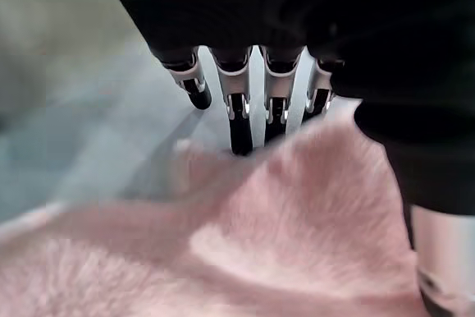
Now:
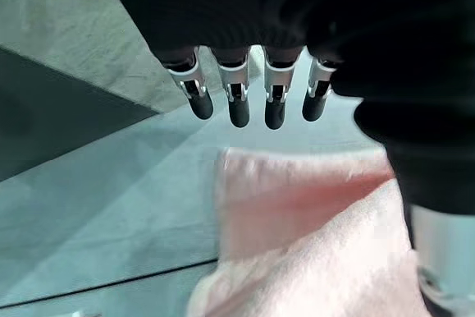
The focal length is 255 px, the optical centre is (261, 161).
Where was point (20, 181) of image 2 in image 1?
out of view
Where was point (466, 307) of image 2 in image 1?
on the gripper
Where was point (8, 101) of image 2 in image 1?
out of view
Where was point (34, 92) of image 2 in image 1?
out of view
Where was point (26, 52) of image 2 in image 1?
out of view
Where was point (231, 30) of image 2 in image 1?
on the gripper
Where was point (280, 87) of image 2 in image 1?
on the gripper
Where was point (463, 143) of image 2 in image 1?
on the gripper
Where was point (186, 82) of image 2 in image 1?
on the gripper
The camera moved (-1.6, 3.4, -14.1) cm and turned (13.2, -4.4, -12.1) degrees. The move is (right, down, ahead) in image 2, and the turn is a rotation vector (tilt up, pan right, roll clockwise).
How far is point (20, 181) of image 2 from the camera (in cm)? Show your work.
In image 1: out of view, so can't triangulate
Depth by eye: about 44.1 cm
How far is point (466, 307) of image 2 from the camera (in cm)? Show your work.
In image 1: it moves with the camera, so can't triangulate
Depth by eye: about 7.5 cm
